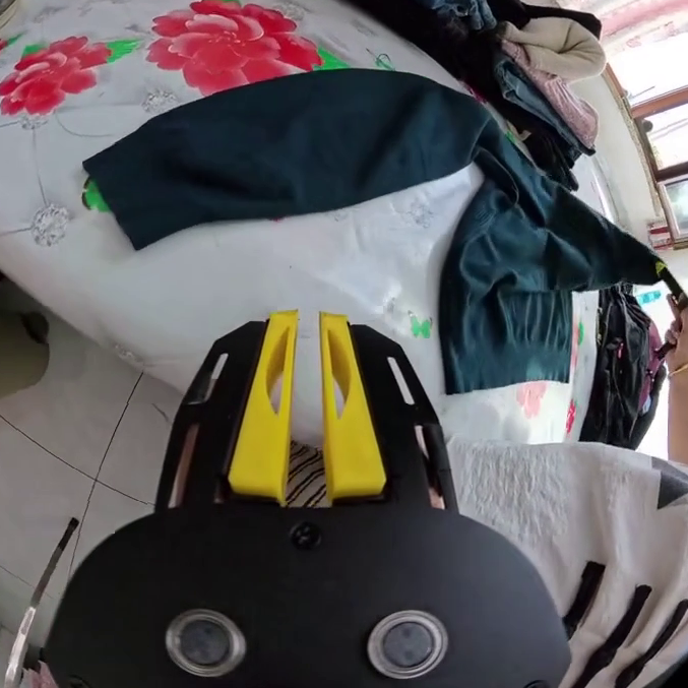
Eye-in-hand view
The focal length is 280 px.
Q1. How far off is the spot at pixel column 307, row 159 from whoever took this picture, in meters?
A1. 0.204 m

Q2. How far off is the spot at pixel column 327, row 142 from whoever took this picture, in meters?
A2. 0.214 m

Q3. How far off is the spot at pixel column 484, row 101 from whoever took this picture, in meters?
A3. 0.397 m

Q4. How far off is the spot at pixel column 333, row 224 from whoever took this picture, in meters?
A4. 0.223 m

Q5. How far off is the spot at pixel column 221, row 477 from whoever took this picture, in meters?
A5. 0.061 m

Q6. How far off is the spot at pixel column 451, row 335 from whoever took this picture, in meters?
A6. 0.277 m

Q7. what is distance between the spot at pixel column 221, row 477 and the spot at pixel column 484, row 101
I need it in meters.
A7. 0.683 m

